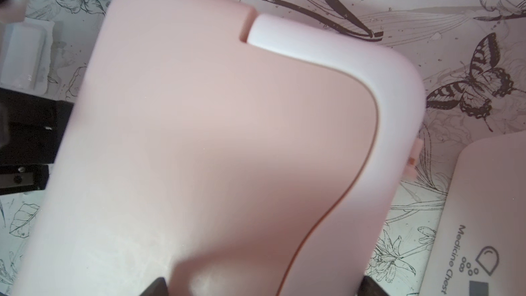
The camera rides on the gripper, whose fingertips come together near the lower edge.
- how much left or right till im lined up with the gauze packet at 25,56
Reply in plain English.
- Close to 313 millimeters left.
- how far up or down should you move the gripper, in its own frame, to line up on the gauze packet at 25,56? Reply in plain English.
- Nudge it 72 millimeters up.
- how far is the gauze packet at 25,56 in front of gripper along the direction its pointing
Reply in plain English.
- Around 256 millimeters to go.
